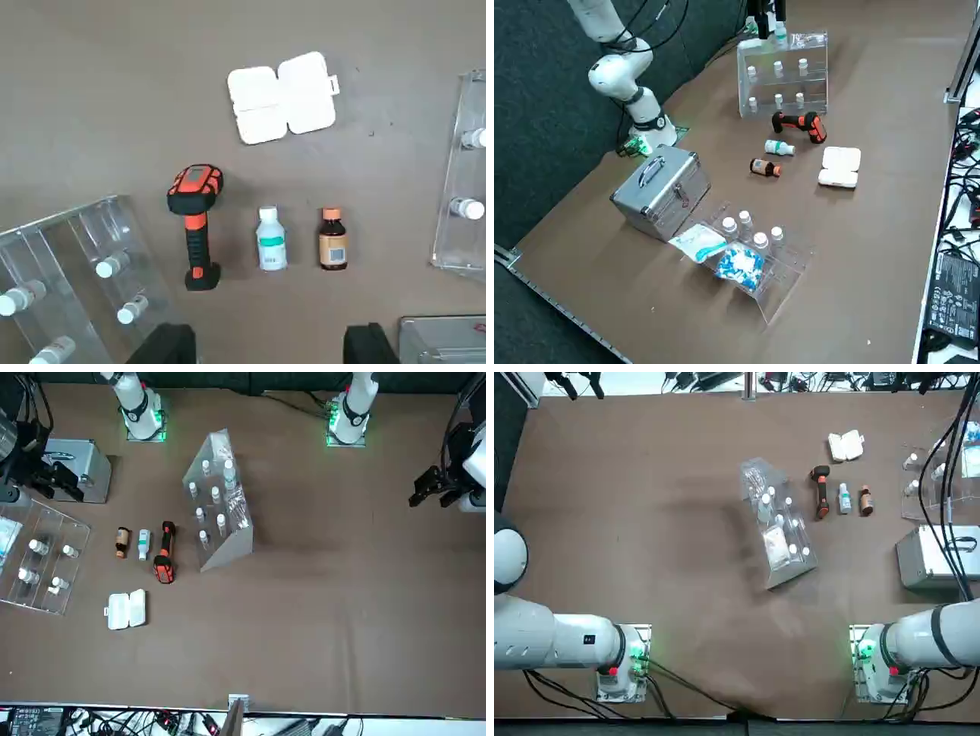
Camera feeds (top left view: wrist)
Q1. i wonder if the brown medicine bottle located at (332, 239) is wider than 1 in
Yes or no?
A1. yes

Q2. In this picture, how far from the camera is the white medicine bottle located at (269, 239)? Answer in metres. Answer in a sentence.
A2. The distance from the camera to the white medicine bottle located at (269, 239) is 0.559 m.

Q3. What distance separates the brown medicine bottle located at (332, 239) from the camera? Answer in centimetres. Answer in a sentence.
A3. The camera is separated from the brown medicine bottle located at (332, 239) by 56.0 cm.

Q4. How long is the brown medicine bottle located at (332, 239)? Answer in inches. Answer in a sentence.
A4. Measured along its longest side, the brown medicine bottle located at (332, 239) is about 3.9 in.

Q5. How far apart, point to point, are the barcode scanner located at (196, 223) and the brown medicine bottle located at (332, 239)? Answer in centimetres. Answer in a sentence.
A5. The vector from the barcode scanner located at (196, 223) to the brown medicine bottle located at (332, 239) has a length of 21.0 cm.

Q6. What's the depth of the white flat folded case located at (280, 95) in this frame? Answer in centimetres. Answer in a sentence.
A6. In this image, the depth of the white flat folded case located at (280, 95) is roughly 54.1 cm.

